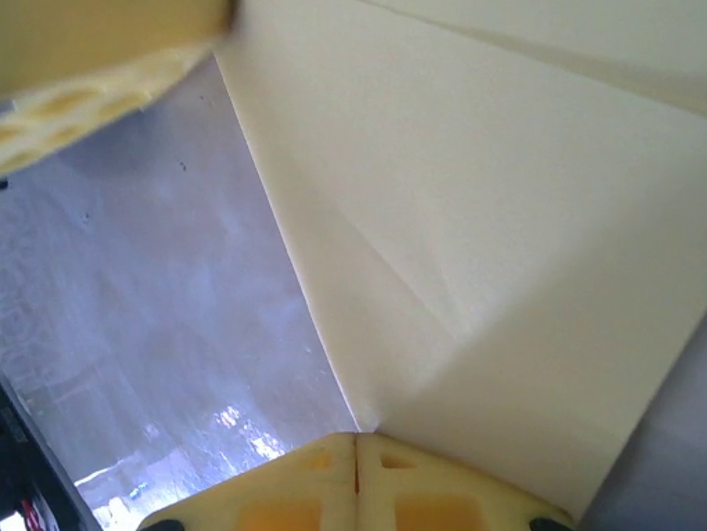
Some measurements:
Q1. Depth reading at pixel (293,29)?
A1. ~8.0 centimetres

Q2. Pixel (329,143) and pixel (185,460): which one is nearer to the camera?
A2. pixel (329,143)

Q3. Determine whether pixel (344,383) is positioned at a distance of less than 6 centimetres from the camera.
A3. no

